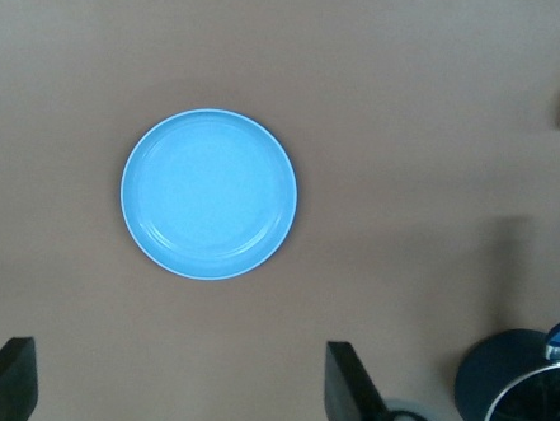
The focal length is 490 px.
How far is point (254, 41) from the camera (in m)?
0.545
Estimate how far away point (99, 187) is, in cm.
58.2
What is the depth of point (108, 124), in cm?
56.6
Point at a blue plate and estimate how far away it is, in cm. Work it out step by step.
Position in the image: (208, 195)
Opposite edges: (130, 233), (287, 155)
Apparent span = √((287 - 130)² + (233 - 155)²) = 175 px
Physical span ≈ 20.2 cm
Distance from the camera = focal length × physical span / apparent span = 490 × 20.2 / 175 = 56.6 cm
